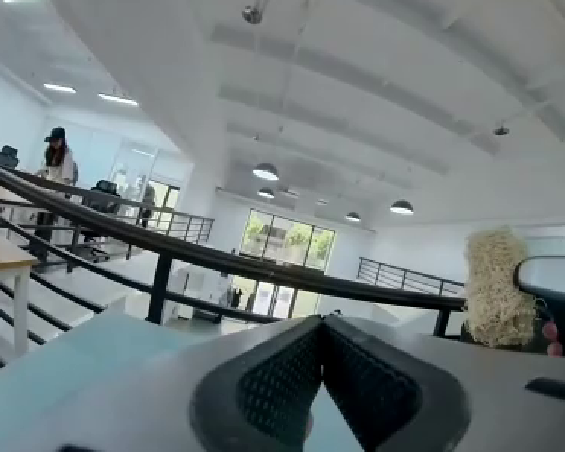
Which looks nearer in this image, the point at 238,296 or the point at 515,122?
the point at 515,122

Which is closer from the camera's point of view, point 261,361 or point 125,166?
point 261,361

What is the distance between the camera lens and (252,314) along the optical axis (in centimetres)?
96.7

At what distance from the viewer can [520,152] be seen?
269.4cm

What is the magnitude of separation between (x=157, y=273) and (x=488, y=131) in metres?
4.791

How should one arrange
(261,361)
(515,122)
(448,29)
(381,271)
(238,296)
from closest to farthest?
(261,361) → (448,29) → (515,122) → (381,271) → (238,296)

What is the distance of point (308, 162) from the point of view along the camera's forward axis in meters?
6.308

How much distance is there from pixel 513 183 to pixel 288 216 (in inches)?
221.04

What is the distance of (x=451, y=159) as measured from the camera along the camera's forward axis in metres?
3.970

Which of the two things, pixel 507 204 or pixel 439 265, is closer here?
pixel 507 204

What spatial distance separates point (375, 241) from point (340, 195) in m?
1.793

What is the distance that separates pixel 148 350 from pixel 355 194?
688.3 cm

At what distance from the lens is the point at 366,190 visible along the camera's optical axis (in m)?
6.611

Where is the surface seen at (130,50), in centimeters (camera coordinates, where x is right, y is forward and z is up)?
(-173.1, 188.5, 181.4)

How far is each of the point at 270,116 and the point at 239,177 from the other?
2580mm

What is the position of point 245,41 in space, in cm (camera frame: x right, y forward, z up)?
(-64.4, 285.4, 274.4)

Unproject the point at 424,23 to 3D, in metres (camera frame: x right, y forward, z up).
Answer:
(1.432, 1.582, 2.142)

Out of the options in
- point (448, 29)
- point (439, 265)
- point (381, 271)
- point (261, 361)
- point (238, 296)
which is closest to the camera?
point (261, 361)

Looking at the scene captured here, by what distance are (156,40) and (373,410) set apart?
347.0 centimetres

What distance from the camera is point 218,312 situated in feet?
3.119

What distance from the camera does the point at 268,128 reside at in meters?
5.131

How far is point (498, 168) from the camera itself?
318.2cm

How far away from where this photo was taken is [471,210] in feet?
12.317
